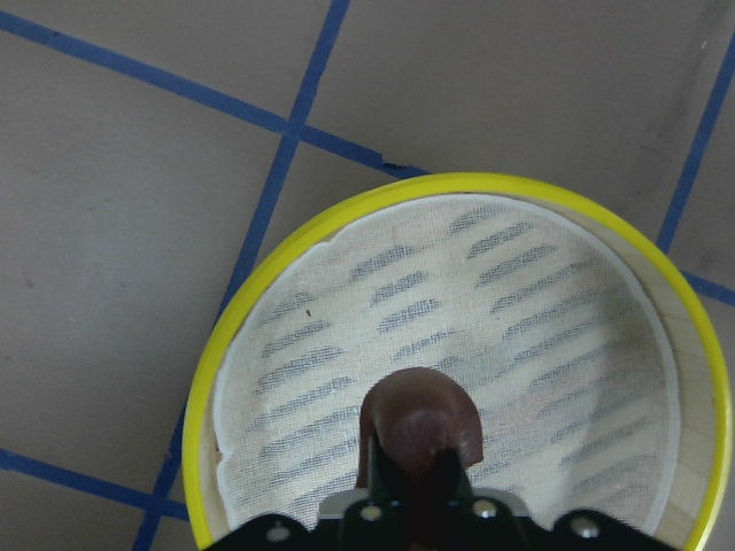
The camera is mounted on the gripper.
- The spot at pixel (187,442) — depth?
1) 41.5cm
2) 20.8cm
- 2) 20.8cm
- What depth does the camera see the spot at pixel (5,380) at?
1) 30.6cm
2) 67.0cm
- 1) 30.6cm
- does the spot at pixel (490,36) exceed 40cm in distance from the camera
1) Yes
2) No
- 2) No
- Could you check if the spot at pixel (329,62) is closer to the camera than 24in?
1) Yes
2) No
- 1) Yes
